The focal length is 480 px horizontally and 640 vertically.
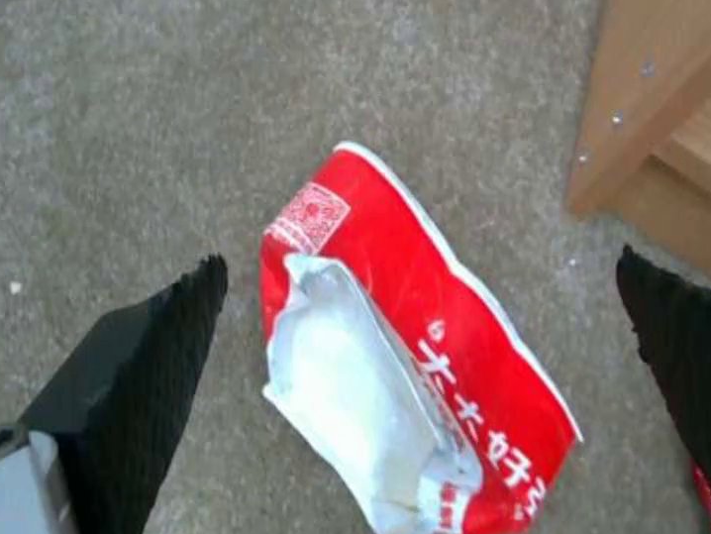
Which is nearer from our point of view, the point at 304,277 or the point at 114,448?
the point at 114,448

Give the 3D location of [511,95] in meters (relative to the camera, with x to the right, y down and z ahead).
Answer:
(0.099, -0.081, 0.299)

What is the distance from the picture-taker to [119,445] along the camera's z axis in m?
0.081

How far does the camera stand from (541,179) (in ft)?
0.942

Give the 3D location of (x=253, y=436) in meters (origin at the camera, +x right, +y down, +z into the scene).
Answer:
(-0.048, 0.060, 0.230)

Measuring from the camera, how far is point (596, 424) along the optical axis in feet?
0.826

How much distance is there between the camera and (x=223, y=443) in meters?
0.227

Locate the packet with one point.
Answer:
(411, 384)

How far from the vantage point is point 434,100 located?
290 mm

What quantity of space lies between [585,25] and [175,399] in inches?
12.86

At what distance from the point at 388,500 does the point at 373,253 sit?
0.294 ft

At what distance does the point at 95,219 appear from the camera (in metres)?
0.243

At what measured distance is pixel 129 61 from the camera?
0.864ft

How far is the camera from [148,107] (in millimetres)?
260

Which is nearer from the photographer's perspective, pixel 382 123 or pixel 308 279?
pixel 308 279

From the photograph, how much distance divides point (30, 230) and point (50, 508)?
0.681ft

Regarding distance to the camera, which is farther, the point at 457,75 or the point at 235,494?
the point at 457,75

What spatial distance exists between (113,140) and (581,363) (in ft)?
0.867
